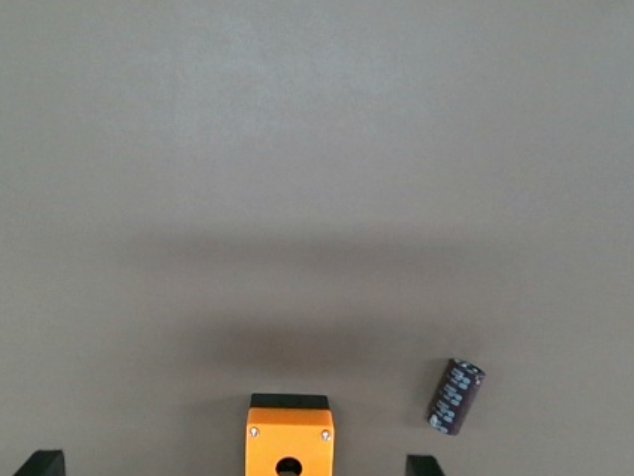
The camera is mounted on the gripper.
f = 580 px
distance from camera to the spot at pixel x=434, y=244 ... 19.9 inches
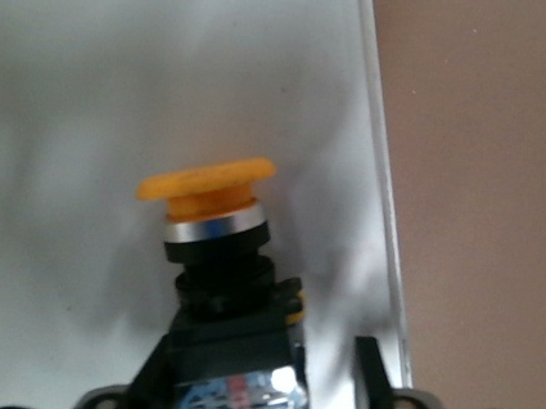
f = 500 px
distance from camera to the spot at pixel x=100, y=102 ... 6.5 inches
